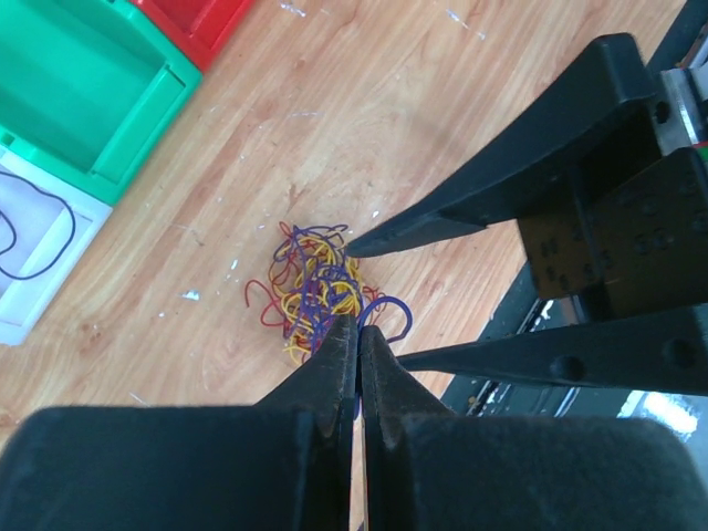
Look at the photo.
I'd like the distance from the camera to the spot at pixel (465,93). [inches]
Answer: 16.7 inches
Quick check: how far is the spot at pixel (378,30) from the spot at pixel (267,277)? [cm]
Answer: 23.4 centimeters
